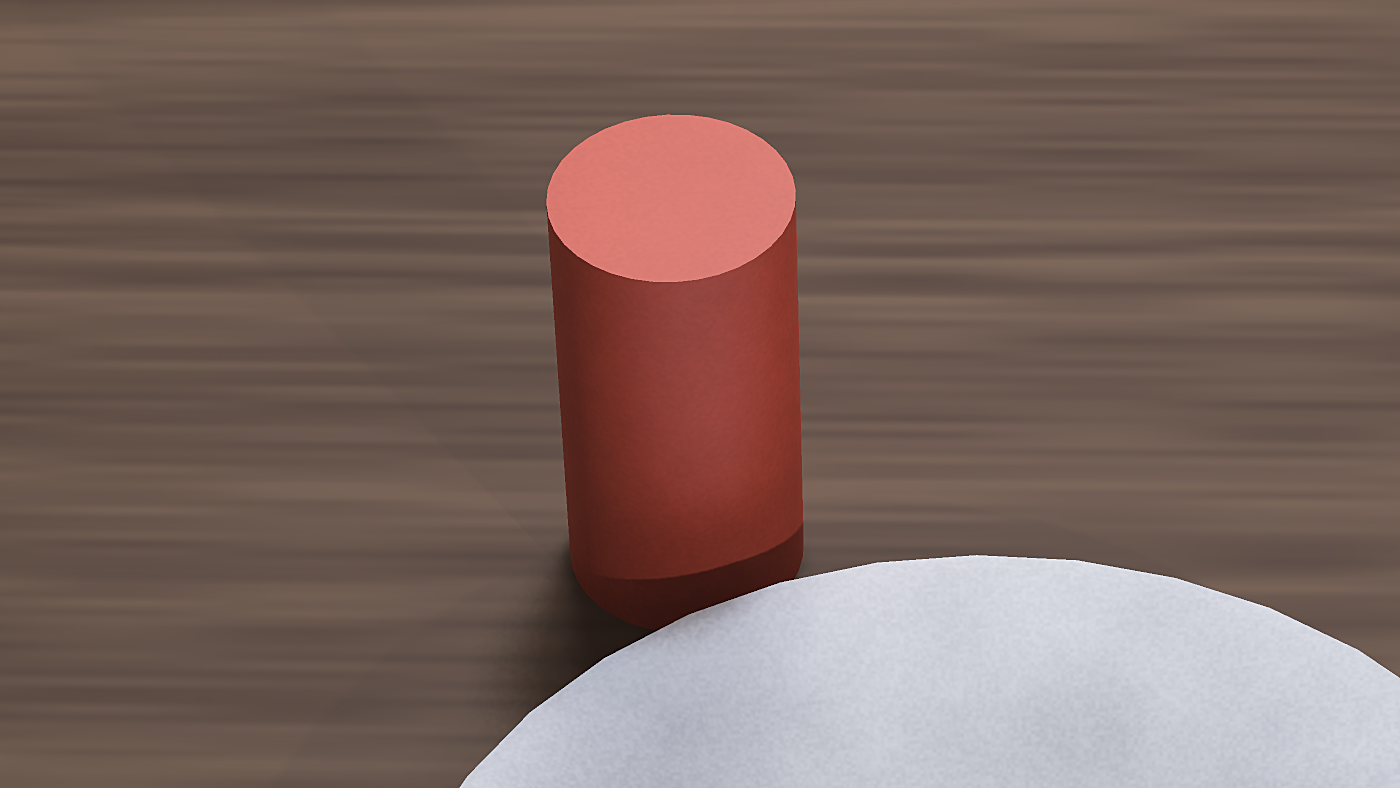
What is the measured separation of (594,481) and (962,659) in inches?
2.15

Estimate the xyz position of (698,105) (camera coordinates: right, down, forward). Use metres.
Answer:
(0.000, -0.043, 0.780)

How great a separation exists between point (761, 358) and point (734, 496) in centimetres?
2.3

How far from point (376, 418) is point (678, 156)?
81mm

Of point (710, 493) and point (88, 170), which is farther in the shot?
point (88, 170)

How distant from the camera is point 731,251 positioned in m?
0.66

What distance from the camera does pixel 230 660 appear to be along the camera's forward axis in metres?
0.70

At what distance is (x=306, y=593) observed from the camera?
27.93 inches

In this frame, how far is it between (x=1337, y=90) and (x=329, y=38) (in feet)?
0.50

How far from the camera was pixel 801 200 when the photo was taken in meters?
0.76

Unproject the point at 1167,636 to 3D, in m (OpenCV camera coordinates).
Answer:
(0.061, 0.032, 0.677)

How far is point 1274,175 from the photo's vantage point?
76.5 cm

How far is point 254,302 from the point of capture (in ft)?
2.46

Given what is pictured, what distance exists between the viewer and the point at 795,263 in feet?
2.21

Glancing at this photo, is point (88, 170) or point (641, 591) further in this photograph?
point (88, 170)

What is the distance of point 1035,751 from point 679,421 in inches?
2.48

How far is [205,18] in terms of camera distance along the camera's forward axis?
2.617 feet

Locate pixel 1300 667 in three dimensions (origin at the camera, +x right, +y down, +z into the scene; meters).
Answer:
(0.078, 0.035, 0.671)

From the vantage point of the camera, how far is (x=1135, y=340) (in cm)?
74.0
